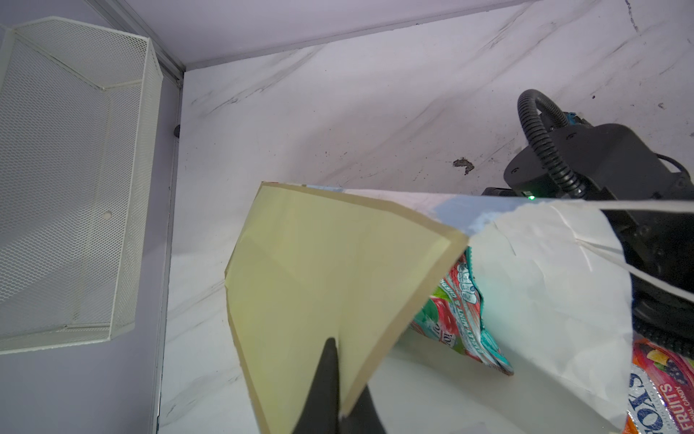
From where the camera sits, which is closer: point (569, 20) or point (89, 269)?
point (89, 269)

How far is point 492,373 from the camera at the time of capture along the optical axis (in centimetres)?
22.6

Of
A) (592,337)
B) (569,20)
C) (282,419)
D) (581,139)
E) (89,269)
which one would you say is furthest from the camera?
(569,20)

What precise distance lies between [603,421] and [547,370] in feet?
0.124

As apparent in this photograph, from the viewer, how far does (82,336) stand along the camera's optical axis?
24.7 centimetres

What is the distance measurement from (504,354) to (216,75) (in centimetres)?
63.8

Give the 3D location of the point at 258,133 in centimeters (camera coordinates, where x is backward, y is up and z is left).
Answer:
(-46.9, 14.3, 15.7)

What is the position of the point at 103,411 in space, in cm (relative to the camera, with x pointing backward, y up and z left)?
(-35.8, -27.2, 34.8)

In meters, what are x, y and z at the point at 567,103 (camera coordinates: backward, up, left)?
(-0.395, 0.167, -0.368)

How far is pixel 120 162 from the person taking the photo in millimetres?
347

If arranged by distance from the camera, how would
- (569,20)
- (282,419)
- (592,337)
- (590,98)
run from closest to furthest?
(282,419), (592,337), (590,98), (569,20)

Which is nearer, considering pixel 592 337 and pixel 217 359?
pixel 592 337

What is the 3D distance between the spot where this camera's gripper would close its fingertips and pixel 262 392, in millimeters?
48

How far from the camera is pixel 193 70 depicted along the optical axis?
52.5cm

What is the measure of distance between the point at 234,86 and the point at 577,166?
21.53 inches

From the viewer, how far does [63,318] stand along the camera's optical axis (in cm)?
30.3

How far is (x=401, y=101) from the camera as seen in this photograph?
0.439m

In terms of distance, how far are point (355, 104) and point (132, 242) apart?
1.256ft

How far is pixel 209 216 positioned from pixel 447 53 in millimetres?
516

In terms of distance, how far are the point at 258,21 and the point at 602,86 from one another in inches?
23.96

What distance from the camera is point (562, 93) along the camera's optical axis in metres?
0.399

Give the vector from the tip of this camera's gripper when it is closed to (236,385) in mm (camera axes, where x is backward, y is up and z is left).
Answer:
(-289, -201, 162)

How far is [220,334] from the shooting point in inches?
15.87

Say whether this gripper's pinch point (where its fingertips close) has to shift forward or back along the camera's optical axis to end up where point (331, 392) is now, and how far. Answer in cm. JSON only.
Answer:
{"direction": "back", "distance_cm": 2.6}

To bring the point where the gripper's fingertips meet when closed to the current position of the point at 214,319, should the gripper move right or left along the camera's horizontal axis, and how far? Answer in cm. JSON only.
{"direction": "left", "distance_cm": 21.0}

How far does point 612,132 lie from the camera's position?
15.1cm
